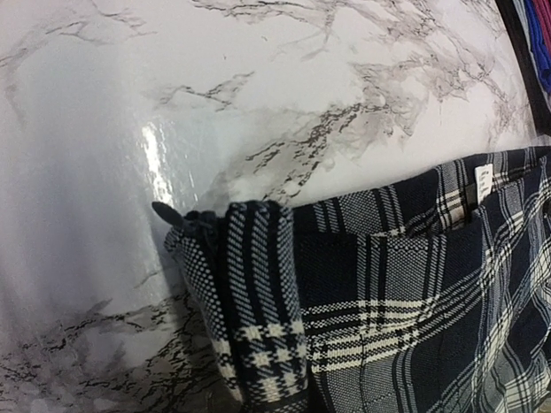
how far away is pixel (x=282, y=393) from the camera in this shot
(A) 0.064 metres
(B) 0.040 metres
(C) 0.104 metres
A
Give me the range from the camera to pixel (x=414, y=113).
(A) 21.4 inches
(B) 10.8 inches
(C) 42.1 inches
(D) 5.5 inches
D
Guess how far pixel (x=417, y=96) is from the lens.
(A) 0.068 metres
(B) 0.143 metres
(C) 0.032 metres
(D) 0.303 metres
B
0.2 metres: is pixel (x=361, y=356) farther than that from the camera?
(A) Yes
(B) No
B
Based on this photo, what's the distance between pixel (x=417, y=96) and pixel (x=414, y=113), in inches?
0.5 inches.
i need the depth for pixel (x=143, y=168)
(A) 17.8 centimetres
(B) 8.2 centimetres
B
